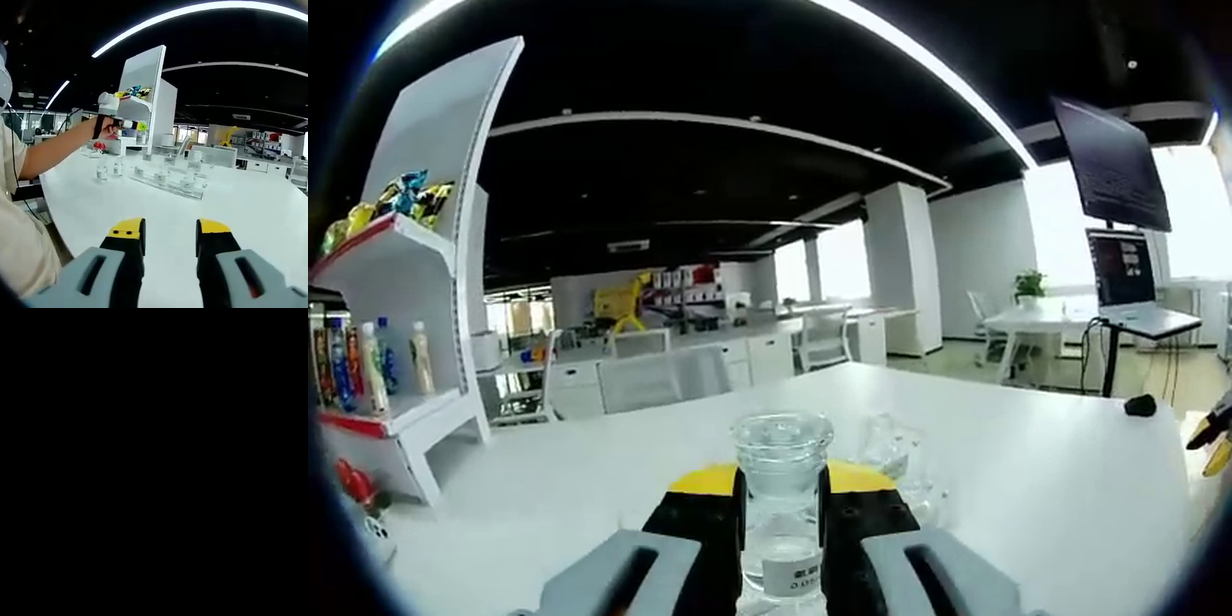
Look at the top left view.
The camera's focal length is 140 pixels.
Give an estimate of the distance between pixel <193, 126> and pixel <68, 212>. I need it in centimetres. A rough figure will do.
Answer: 539 cm or so.
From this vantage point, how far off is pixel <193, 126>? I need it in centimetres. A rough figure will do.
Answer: It's about 519 cm away.
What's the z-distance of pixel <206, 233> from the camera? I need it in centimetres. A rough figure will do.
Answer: It's about 8 cm away.
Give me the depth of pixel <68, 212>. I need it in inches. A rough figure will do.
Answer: It's roughly 10 in from the lens.
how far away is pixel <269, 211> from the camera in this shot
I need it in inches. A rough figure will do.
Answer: Somewhere near 12 in.
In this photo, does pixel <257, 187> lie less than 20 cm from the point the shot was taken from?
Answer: nope
